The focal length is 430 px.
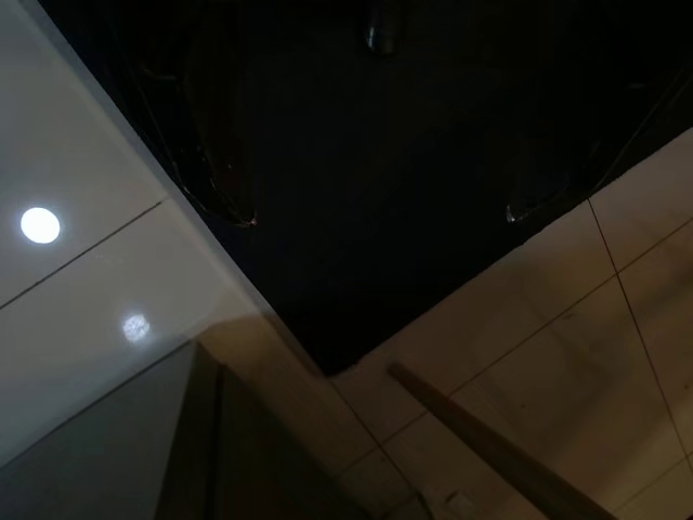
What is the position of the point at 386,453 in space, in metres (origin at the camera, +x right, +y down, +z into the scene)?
(0.064, 0.318, 0.748)

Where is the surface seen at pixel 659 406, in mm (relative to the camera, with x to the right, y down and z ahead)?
(636, 279, 878)

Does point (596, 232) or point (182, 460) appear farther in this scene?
point (596, 232)

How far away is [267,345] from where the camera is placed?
0.615m

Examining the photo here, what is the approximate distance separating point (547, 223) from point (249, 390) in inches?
21.17

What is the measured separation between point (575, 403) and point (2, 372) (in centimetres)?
92.7

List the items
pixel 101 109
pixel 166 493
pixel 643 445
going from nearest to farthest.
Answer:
pixel 166 493 → pixel 101 109 → pixel 643 445

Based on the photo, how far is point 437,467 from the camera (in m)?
0.787

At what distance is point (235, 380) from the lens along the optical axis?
0.590 meters

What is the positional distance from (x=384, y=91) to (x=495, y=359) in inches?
18.88

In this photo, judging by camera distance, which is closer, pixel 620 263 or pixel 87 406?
pixel 87 406

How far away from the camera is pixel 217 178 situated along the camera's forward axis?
3.20 inches

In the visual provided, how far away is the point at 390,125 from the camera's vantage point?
1.866 feet

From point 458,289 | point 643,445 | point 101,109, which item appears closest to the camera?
point 101,109

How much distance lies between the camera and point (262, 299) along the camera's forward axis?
0.595 metres

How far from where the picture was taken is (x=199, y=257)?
1.841ft

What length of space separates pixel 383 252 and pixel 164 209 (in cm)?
29.8

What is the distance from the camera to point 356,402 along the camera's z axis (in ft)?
2.271

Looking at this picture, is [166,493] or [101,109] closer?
[166,493]

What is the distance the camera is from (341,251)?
60.3 centimetres

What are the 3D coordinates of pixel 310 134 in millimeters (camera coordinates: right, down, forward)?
(-49, -171, 547)

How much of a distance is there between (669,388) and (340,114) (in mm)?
859

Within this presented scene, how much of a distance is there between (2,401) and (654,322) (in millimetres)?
1075
